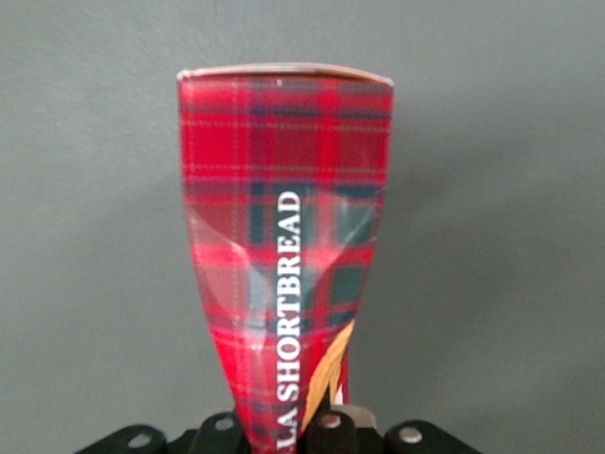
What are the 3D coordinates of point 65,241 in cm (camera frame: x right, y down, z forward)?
(-13.5, 0.8, 27.9)

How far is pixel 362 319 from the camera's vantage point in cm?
29.1

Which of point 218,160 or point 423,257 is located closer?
point 218,160

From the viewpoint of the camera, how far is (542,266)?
0.933 feet

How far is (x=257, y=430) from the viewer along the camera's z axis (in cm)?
11.0

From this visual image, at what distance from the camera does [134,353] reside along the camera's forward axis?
29.4cm

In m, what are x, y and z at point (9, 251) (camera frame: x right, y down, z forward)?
(-0.167, 0.014, 0.280)

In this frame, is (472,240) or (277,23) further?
(472,240)

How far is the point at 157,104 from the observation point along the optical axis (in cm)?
26.4

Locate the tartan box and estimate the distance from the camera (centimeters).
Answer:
(286, 242), 10.1 centimeters

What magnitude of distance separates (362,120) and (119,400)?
27.0 cm

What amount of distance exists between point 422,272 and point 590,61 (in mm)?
150

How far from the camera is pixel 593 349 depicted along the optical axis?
11.63 inches

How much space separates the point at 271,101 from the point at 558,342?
0.276 meters

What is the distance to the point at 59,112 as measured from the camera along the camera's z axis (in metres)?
0.264

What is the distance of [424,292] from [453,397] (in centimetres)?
7.3

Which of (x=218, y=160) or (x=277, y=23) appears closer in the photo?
(x=218, y=160)

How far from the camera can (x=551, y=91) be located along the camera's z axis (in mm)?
264
